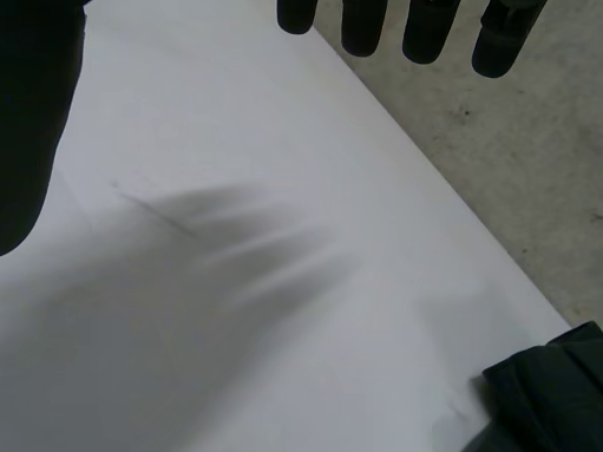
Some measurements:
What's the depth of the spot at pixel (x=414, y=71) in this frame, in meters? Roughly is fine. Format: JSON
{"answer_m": 0.65}
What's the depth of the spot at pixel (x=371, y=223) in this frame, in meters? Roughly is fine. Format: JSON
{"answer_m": 0.38}
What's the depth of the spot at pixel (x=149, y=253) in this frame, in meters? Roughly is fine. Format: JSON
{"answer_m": 0.20}
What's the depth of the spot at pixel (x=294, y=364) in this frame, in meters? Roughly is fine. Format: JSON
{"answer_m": 0.22}
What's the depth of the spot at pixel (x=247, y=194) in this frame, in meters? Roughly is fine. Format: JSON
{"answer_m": 0.28}
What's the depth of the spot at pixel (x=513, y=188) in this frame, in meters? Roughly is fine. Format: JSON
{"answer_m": 0.61}
